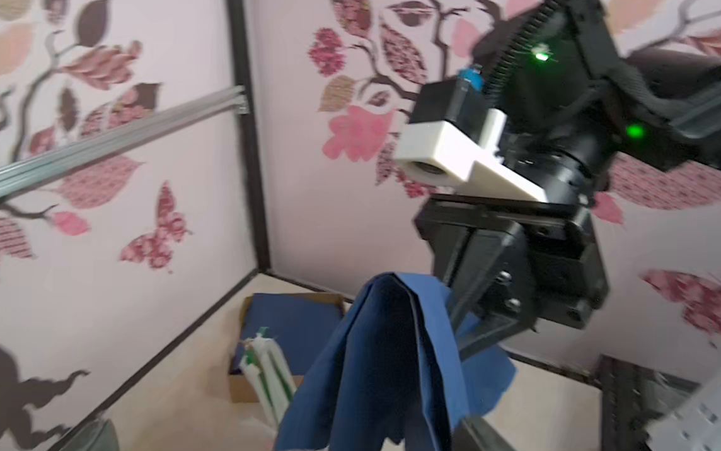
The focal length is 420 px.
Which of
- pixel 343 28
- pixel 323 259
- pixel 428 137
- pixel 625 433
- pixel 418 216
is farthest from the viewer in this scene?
pixel 323 259

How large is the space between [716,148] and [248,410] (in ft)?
2.181

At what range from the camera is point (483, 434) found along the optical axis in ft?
0.307

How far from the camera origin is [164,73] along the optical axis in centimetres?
73.2

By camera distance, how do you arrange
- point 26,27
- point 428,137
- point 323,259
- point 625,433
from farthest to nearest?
point 323,259, point 625,433, point 26,27, point 428,137

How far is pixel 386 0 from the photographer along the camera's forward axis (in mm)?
736

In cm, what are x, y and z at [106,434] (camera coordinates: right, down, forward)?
(-5.5, 4.2, 8.5)

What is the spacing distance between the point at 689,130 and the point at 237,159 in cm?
85.6

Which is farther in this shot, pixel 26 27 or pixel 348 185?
pixel 348 185

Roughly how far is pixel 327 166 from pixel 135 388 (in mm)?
560

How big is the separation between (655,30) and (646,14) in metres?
0.023

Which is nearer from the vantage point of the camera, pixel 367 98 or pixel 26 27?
pixel 26 27

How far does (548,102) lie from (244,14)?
29.45 inches

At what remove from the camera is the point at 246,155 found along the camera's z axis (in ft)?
3.241

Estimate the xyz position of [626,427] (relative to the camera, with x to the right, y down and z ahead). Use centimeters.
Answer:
(37.7, 27.6, 72.5)

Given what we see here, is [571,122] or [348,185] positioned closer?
[571,122]

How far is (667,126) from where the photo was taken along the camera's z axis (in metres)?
0.292

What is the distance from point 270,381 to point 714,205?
0.652 meters

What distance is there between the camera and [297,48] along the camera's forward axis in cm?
84.0

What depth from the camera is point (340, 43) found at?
79.9 centimetres

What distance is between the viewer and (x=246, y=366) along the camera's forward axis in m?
0.537

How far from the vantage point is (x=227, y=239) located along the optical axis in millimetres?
1002

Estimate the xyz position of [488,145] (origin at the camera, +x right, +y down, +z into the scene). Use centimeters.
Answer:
(6.4, -4.0, 23.7)
